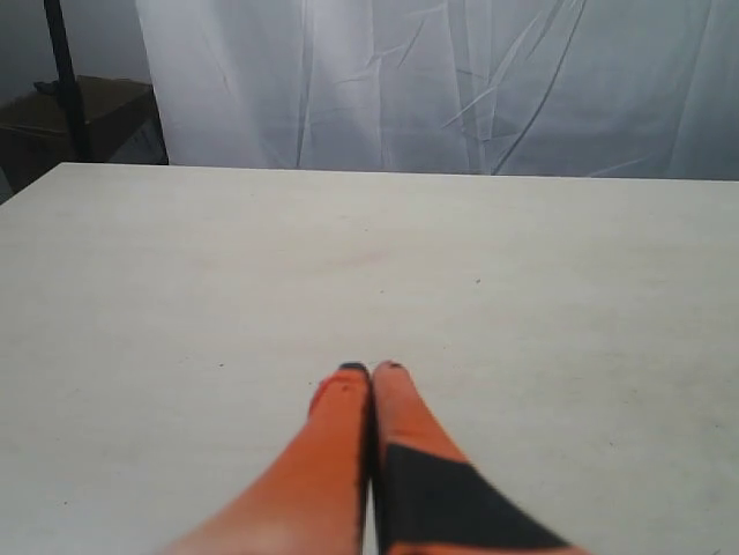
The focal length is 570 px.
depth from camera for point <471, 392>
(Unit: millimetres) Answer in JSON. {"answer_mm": 378}
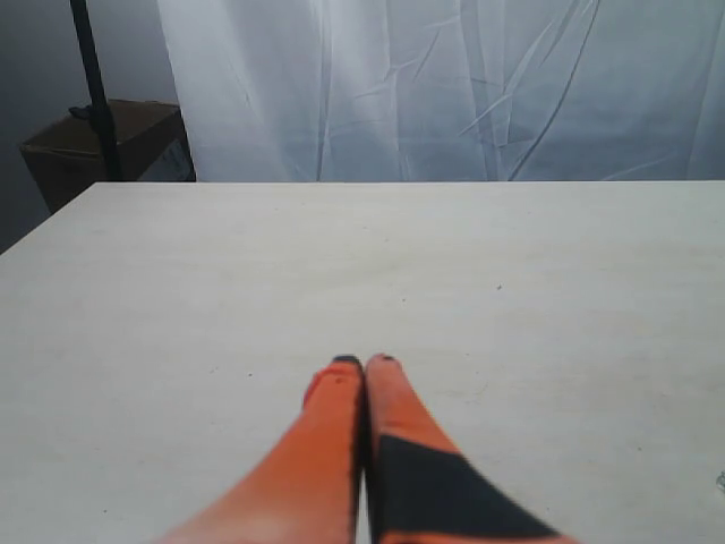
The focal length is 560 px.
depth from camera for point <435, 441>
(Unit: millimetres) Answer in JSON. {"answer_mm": 84}
